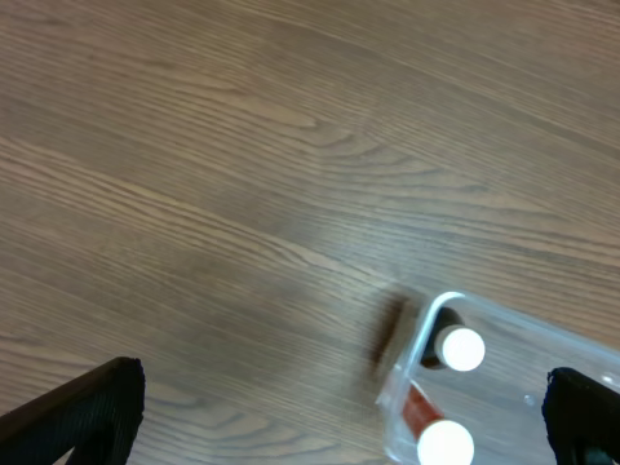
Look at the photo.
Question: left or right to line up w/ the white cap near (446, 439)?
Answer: right

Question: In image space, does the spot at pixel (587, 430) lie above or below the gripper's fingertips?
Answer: below

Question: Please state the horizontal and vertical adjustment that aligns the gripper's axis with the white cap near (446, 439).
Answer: right: 0.066 m; down: 0.162 m

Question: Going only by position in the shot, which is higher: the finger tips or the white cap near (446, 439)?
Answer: the finger tips

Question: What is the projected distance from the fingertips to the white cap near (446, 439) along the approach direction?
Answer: 0.110 m

